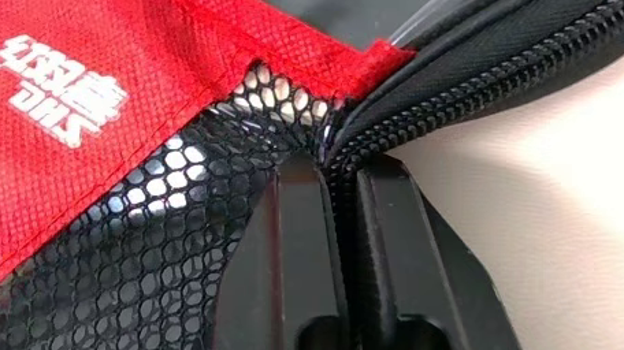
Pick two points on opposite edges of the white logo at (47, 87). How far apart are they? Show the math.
Real size ≈ 1.5 cm
Endpoints: (28, 116), (67, 57)
Size in pixels = sqrt((67 - 28)^2 + (116 - 57)^2) = 71 px
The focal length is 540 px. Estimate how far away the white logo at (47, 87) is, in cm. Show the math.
Distance from the camera = focal length * real size / size in pixels = 540 * 1.5 / 71 = 11.4 cm
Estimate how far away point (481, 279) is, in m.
0.064
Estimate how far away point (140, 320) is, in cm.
9.4
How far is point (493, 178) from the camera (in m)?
0.096
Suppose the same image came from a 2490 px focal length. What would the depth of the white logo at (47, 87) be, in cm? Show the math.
Distance from the camera = focal length * real size / size in pixels = 2490 * 1.5 / 71 = 52.6 cm
